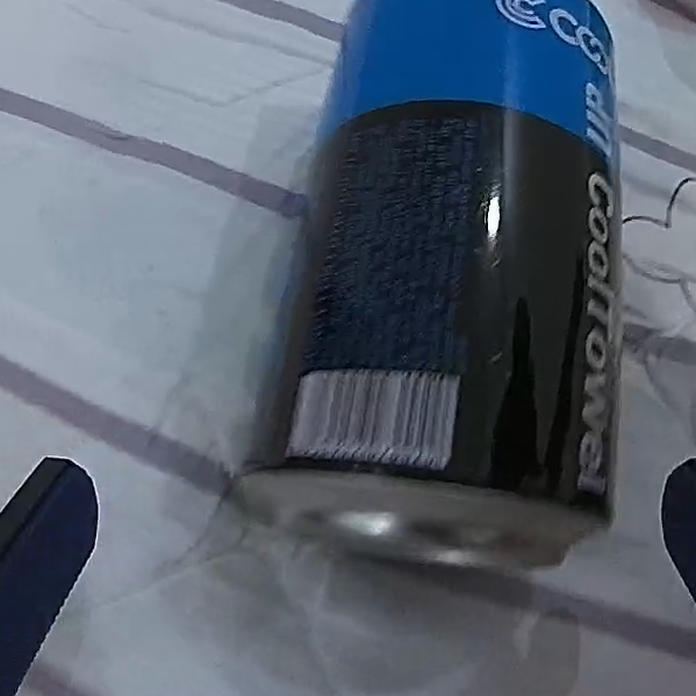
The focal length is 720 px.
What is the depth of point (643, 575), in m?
0.138
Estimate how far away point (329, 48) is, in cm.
19.8
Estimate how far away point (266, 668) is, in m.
0.126
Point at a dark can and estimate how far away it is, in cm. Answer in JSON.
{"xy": [438, 418], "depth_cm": 9.5}
